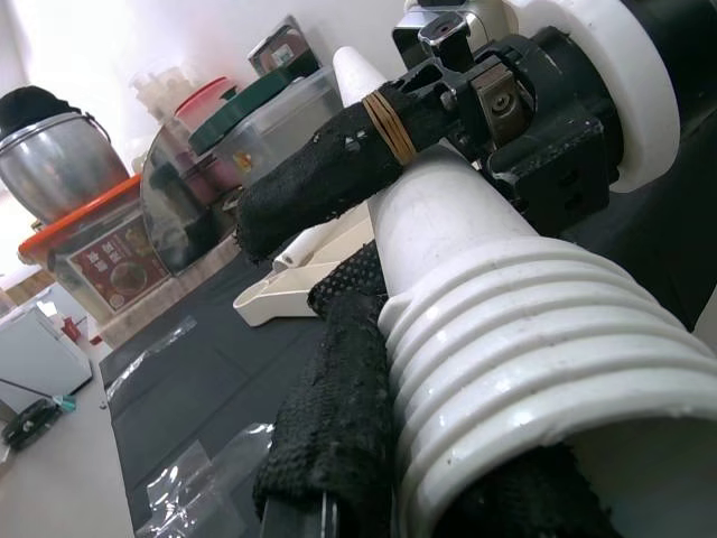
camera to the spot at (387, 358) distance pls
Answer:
7.2 centimeters.
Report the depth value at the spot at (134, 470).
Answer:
44.9 centimeters.
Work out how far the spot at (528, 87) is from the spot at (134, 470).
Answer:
49.5 centimeters.
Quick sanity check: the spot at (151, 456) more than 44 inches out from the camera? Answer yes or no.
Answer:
No.
